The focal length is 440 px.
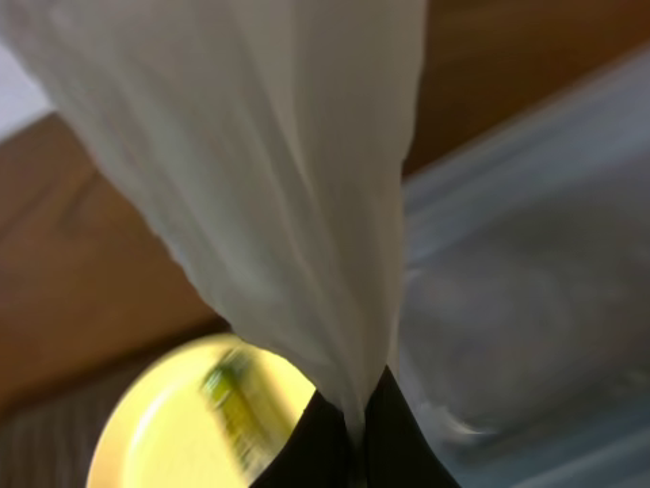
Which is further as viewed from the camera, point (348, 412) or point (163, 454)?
point (163, 454)

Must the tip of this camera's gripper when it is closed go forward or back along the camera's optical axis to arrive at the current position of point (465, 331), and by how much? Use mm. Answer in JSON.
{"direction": "forward", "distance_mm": 158}

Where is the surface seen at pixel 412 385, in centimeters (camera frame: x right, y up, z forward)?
(5.2, -8.3, 25.5)

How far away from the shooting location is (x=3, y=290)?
35.8cm

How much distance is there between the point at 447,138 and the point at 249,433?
219 millimetres

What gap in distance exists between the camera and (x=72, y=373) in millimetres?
325

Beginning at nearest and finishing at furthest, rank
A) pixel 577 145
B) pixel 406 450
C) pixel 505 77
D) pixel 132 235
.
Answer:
pixel 406 450 → pixel 577 145 → pixel 505 77 → pixel 132 235

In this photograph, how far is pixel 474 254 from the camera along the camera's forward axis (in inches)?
10.26

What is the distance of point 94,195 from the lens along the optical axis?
35.2 centimetres

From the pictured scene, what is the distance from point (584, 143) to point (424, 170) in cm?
9.7

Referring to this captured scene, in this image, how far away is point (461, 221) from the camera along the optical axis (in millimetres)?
267

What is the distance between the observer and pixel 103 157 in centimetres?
35.1

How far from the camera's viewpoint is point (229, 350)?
27.2 centimetres

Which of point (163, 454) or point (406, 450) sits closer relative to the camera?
point (406, 450)

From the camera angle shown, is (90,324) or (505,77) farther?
(90,324)

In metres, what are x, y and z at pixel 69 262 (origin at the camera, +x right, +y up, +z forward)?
(-0.194, -0.014, 0.346)

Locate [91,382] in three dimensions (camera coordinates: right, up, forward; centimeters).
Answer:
(-16.2, -9.7, 31.6)

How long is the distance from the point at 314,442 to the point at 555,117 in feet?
0.885

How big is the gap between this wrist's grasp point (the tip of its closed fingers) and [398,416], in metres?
0.027

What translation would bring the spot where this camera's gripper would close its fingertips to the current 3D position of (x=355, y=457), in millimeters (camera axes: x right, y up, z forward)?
(-1, 3, -30)

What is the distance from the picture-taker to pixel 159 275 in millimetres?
322

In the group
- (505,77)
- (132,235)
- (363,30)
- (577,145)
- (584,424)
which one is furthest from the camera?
(132,235)

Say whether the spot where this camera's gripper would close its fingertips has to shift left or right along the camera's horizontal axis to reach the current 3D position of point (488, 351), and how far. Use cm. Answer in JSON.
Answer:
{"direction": "right", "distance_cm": 8.8}

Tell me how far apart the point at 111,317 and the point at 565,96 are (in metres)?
0.342

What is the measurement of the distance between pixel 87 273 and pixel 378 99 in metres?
0.250

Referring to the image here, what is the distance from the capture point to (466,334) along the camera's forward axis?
25.3 centimetres

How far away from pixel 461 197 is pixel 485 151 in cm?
3.4
